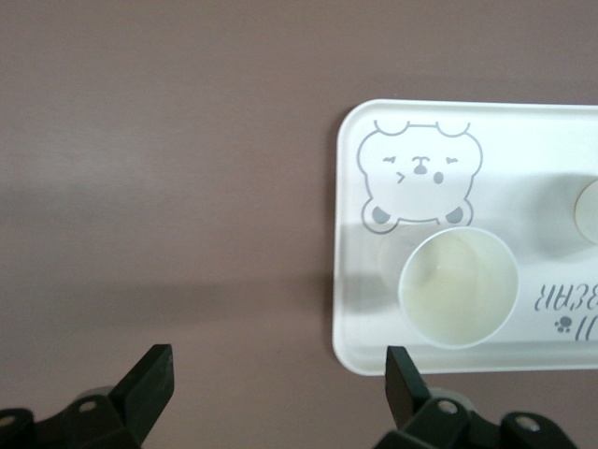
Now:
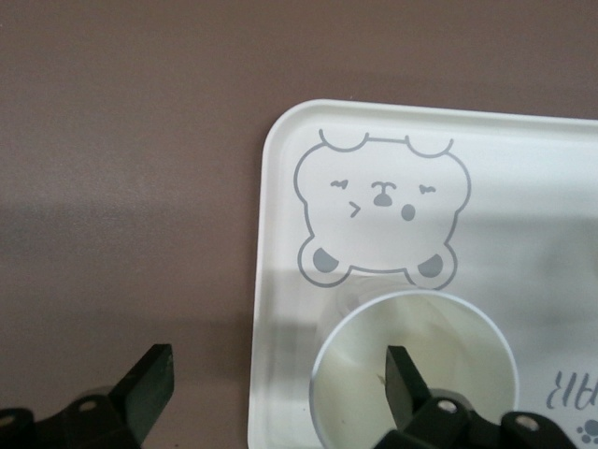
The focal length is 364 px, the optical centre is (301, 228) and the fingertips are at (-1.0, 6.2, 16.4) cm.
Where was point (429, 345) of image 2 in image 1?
[457, 269]
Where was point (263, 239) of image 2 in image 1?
[338, 203]
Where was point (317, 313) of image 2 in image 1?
[376, 253]
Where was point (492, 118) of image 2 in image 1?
[498, 106]
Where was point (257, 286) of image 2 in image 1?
[337, 237]
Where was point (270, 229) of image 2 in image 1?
[342, 195]
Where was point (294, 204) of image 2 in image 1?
[358, 175]
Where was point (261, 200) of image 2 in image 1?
[337, 174]
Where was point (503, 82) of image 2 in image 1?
[506, 78]
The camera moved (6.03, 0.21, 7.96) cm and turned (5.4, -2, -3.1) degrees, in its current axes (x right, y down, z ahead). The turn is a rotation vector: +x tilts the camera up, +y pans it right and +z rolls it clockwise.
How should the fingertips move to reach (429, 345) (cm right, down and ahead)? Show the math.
In image 1: (457, 269)
Lens distortion: small
Without the rotation = (457, 269) rotated by (-5.4, 2, 3.1) degrees = (472, 314)
Parallax in x = 472 − 429 = 43 px
Pixels from centre = 472 − 301 = 171 px
Depth = (focal length × move right − pixels from centre × move ahead) / parallax = (364 × 6.03 − 171 × 7.96) / 43 = (2194.92 − 1361.16) / 43 = 833.76 / 43 = 19.4 cm
Right of the camera = (x − centre x) × depth / focal length = (429 − 301) × 19.4 / 364 = 6.8 cm
Down from the camera = (y − centre y) × depth / focal length = (345 − 228) × 19.4 / 364 = 6.2 cm
Offset = (right, down, depth) − fingertips = (6.8, 6.2, 19.4) − (-1.0, 6.2, 16.4) = (7.8, 0.0, 3.0) cm
Between the fingers? no
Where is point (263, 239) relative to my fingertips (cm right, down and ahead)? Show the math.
In image 1: (338, 203)
Lens distortion: small
Without the rotation = (338, 203) rotated by (-5.4, 2, 3.1) degrees = (351, 240)
Parallax in x = 351 − 263 = 88 px
Pixels from centre = 351 − 301 = 50 px
Depth = (focal length × move right − pixels from centre × move ahead) / parallax = (364 × 6.03 − 50 × 7.96) / 88 = (2194.92 − 398) / 88 = 1796.92 / 88 = 20.4 cm
Right of the camera = (x − centre x) × depth / focal length = (263 − 301) × 20.4 / 364 = -2.1 cm
Down from the camera = (y − centre y) × depth / focal length = (239 − 228) × 20.4 / 364 = 0.6 cm
Offset = (right, down, depth) − fingertips = (-2.1, 0.6, 20.4) − (-1.0, 6.2, 16.4) = (-1.1, -5.6, 4.0) cm
Between the fingers? no
